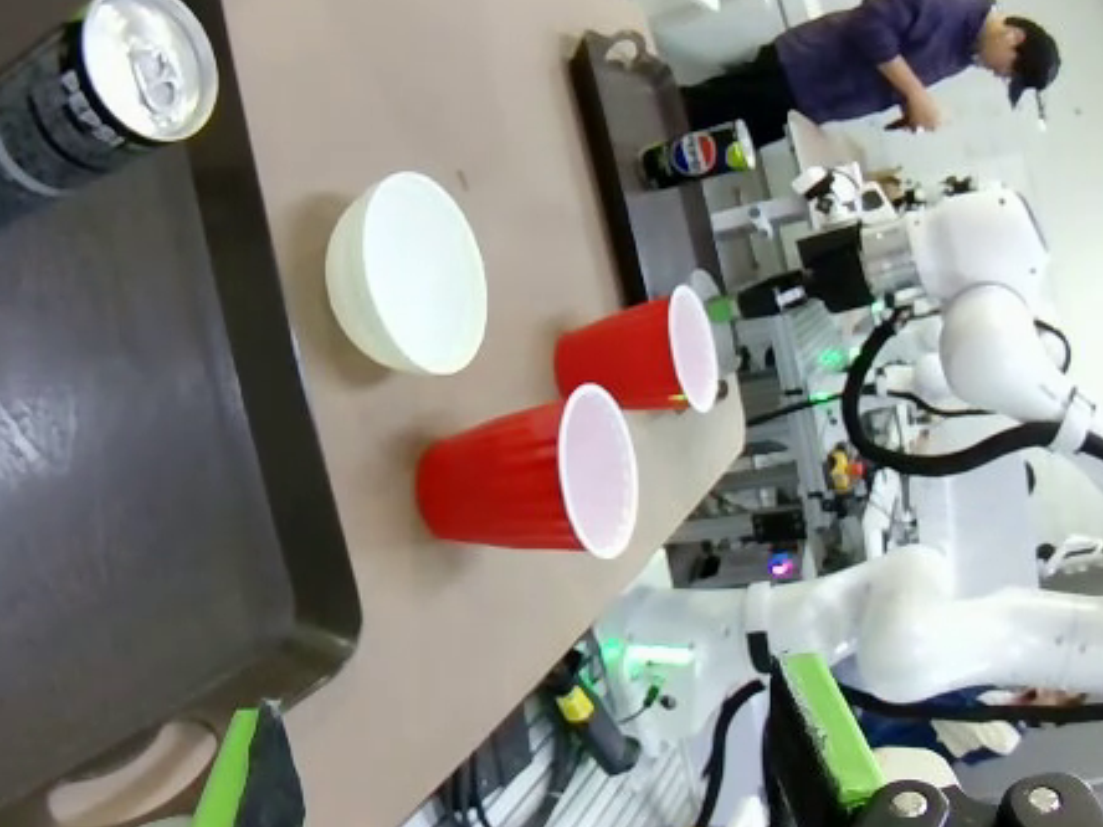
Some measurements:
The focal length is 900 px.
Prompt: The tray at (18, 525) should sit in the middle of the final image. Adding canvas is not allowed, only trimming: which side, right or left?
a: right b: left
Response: a

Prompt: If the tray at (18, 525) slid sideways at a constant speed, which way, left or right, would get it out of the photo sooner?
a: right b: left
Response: b

